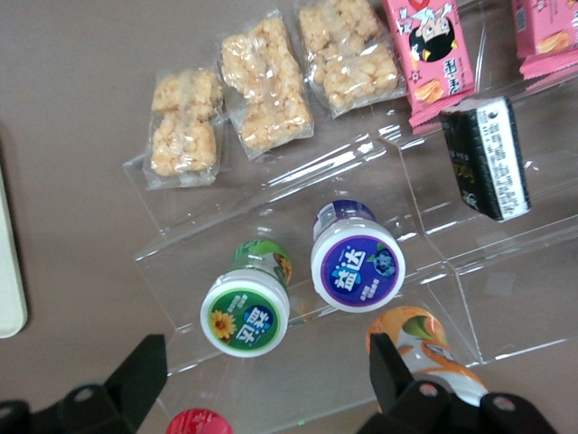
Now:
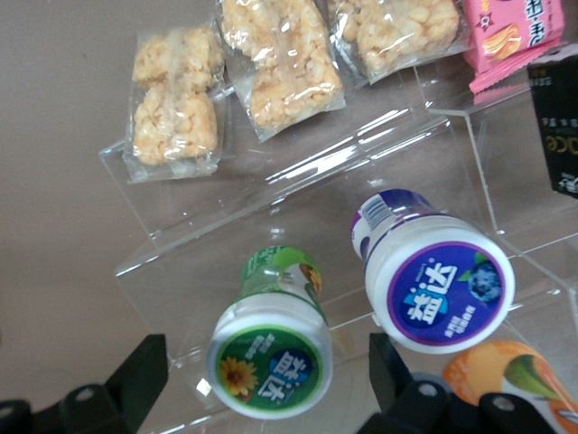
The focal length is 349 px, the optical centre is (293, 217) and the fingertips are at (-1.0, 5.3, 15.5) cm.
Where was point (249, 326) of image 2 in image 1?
[230, 289]
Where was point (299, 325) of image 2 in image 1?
[264, 290]
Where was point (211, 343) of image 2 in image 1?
[205, 301]
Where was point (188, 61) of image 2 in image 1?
[195, 97]
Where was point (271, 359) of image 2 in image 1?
[245, 312]
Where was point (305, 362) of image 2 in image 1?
[268, 315]
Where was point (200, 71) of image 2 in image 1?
[204, 105]
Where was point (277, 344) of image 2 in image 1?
[249, 301]
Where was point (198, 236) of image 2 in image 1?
[199, 231]
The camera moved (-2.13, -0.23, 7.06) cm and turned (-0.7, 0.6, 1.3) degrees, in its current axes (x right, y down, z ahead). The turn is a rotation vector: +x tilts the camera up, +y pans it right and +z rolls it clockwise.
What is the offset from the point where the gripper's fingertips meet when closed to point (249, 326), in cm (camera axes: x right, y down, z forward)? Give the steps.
Same point in image 1: (230, 289)
Lens distortion: small
With the camera's turn undone = (230, 289) rotated by (0.7, -0.6, -1.3) degrees = (228, 286)
Disparity in y = 286 − 326 = -40 px
Pixels from centre = 286 − 217 = 69 px
Depth = (focal length × move down − pixels from centre × move ahead) ÷ disparity = (349 × (-0.23) − 69 × 7.06) ÷ (-40) = (-80.27 − 487.14) ÷ (-40) = -567.41 ÷ (-40) = 14.2 cm
Right of the camera = (x − centre x) × depth ÷ focal length = (249 − 293) × 14.2 ÷ 349 = -1.8 cm
Down from the camera = (y − centre y) × depth ÷ focal length = (326 − 217) × 14.2 ÷ 349 = 4.4 cm
From the fingertips = (right, down, depth) − fingertips = (-1.8, 4.4, 14.2) − (-1.0, 5.3, 15.5) = (-0.8, -0.9, -1.3) cm
Between the fingers? maybe
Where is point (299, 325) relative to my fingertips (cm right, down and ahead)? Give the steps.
Same point in image 1: (264, 290)
Lens distortion: small
With the camera's turn undone = (264, 290) rotated by (0.7, -0.6, -1.3) degrees = (262, 286)
Disparity in y = 286 − 325 = -39 px
Pixels from centre = 286 − 217 = 69 px
Depth = (focal length × move down − pixels from centre × move ahead) ÷ disparity = (349 × (-0.23) − 69 × 7.06) ÷ (-39) = (-80.27 − 487.14) ÷ (-39) = -567.41 ÷ (-39) = 14.5 cm
Right of the camera = (x − centre x) × depth ÷ focal length = (299 − 293) × 14.5 ÷ 349 = 0.2 cm
Down from the camera = (y − centre y) × depth ÷ focal length = (325 − 217) × 14.5 ÷ 349 = 4.5 cm
From the fingertips = (right, down, depth) − fingertips = (0.2, 4.5, 14.5) − (-1.0, 5.3, 15.5) = (1.2, -0.8, -1.0) cm
Between the fingers? yes
